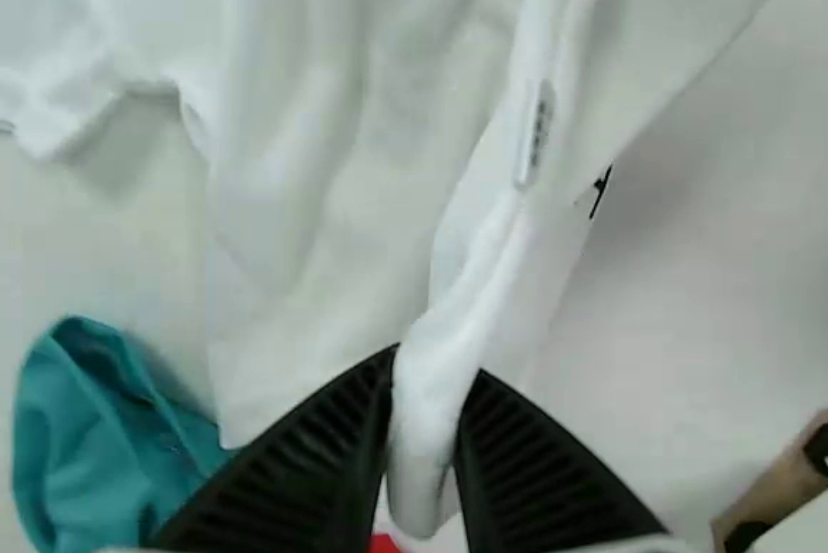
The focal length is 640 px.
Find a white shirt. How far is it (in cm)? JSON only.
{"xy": [359, 173], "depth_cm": 21.9}
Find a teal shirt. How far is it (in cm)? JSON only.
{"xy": [86, 430], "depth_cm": 25.0}
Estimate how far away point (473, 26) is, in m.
0.200
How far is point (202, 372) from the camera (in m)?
0.252
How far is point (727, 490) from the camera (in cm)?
25.9
